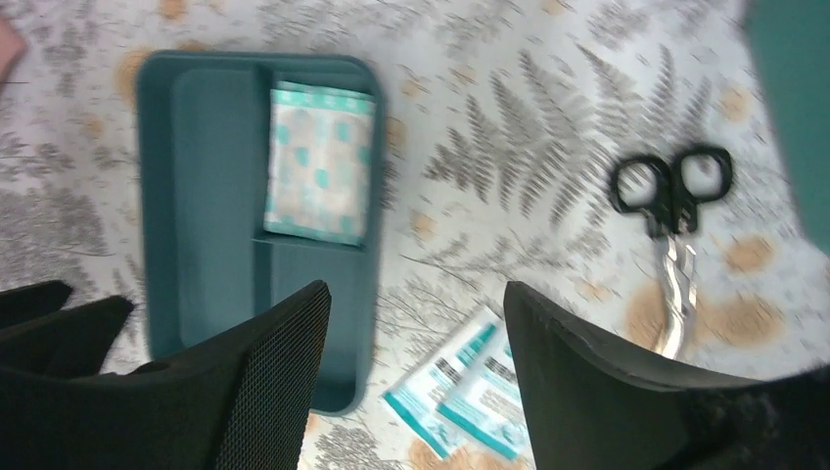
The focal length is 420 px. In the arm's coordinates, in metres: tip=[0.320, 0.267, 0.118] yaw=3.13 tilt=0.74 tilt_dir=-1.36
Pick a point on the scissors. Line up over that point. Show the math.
Scissors: pixel (669, 211)
Where the gripper would land: (455, 241)
Gap right in the picture ≈ 0.118 m
Gap up in the picture ≈ 0.020 m
Picture right, in the arm's axes = (cos(yaw), sin(yaw)) = (cos(3.13), sin(3.13)) = (-1.000, 0.012)
Picture up, in the arm's axes = (-sin(yaw), cos(yaw)) = (-0.012, -1.000)
Move = gap right × picture right + gap up × picture up = 0.118 × (-1.000, 0.012) + 0.020 × (-0.012, -1.000) = (-0.118, -0.019) m
Target = tip + move = (0.320, 0.267) + (-0.118, -0.019) = (0.202, 0.248) m
Distance to move = √((-0.118)² + (-0.019)²) = 0.120 m
Lined up before the move (within 0.02 m)? 0.120 ≥ 0.02, so no
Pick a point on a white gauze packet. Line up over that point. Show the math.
White gauze packet: pixel (413, 397)
Where the gripper would land: (455, 241)
Gap right in the picture ≈ -0.027 m
Gap up in the picture ≈ -0.105 m
Picture right, in the arm's axes = (cos(yaw), sin(yaw)) = (cos(3.13), sin(3.13)) = (-1.000, 0.012)
Picture up, in the arm's axes = (-sin(yaw), cos(yaw)) = (-0.012, -1.000)
Move = gap right × picture right + gap up × picture up = -0.027 × (-1.000, 0.012) + (-0.105) × (-0.012, -1.000) = (0.028, 0.105) m
Target = tip + move = (0.320, 0.267) + (0.028, 0.105) = (0.348, 0.372) m
Distance to move = √(0.028² + 0.105²) = 0.109 m
Lined up before the move (within 0.02 m)? 0.109 ≥ 0.02, so no
